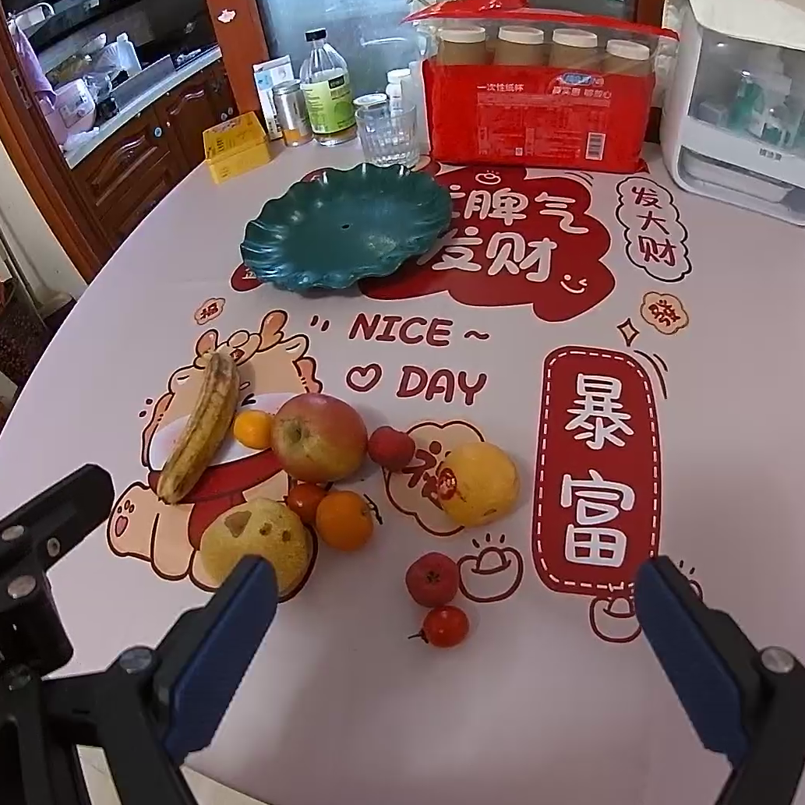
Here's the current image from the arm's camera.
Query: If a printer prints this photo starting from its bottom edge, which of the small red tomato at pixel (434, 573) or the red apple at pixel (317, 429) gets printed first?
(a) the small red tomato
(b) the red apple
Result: (a)
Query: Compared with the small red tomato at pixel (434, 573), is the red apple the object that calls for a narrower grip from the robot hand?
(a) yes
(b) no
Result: (b)
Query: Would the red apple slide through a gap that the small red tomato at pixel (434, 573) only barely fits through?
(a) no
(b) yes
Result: (a)
